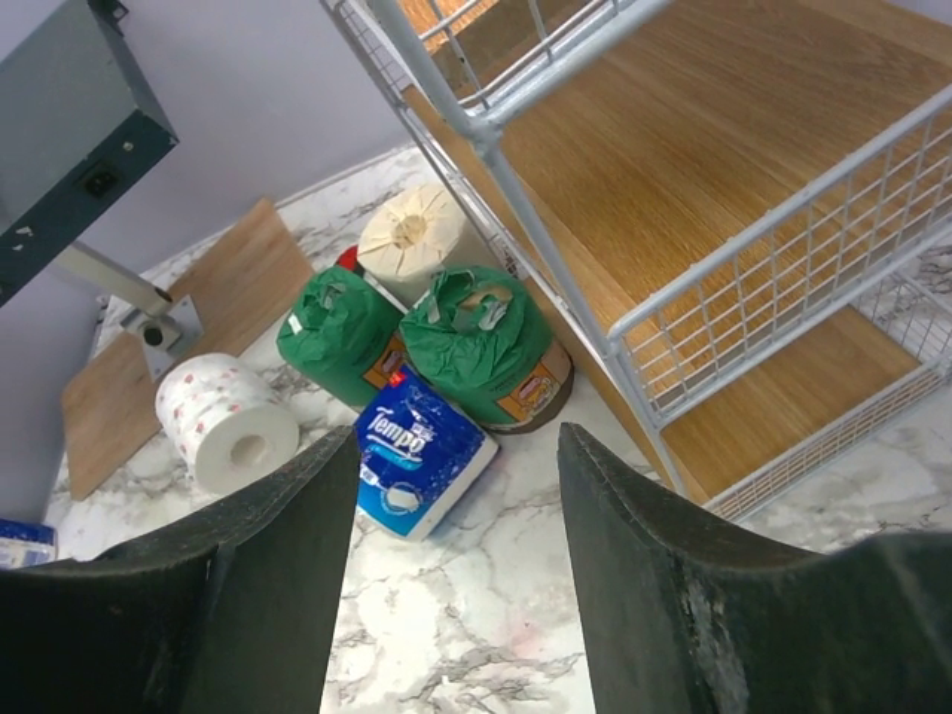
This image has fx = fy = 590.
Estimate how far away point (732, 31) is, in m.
0.282
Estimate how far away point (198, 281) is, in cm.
85.0
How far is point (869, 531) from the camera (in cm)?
38.1
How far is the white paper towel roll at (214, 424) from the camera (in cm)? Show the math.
True size ≈ 10.4 cm
Edges: (176, 447), (271, 391)
Size in pixels = √((271 - 176)² + (447 - 391)²) = 110 px
Depth = focal length × true size / size in pixels = 590 × 10.4 / 110 = 55.8 cm
